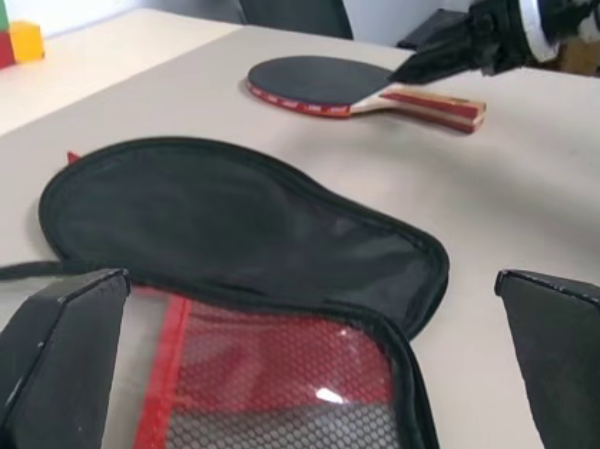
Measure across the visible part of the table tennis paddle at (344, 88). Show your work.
True size ≈ 23.6 cm
Edge pixels: (248, 78), (484, 104)
Size in the image = sqrt((484 - 248)^2 + (104 - 78)^2) = 237 px
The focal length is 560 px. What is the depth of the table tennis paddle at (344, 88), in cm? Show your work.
Distance = focal length * true size / size in the image = 560 * 23.6 / 237 = 55.8 cm
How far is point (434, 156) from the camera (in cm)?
46.3
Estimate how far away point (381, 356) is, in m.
0.263
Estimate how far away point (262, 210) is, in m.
0.375
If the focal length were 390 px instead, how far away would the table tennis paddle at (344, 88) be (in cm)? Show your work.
Distance = focal length * true size / size in the image = 390 * 23.6 / 237 = 38.8 cm
